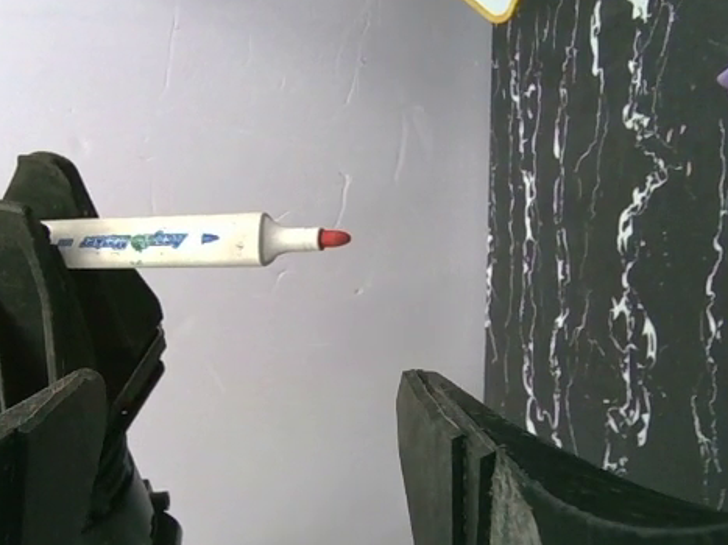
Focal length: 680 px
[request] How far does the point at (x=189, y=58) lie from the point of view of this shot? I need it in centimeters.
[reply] 68.3 cm, roughly.
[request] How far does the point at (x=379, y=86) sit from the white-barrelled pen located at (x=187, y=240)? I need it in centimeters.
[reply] Looks like 58.9 cm.
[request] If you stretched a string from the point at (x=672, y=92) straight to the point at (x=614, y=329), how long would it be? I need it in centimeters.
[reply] About 14.9 cm.
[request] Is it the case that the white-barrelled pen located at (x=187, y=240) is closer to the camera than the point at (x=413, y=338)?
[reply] yes
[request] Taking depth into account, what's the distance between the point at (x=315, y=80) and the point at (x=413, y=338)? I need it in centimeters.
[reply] Roughly 28.6 cm in a straight line.
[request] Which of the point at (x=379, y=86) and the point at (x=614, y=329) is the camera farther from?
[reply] Looks like the point at (x=379, y=86).
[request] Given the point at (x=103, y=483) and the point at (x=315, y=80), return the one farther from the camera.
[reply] That's the point at (x=315, y=80).
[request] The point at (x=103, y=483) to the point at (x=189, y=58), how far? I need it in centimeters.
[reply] Around 53.7 cm.
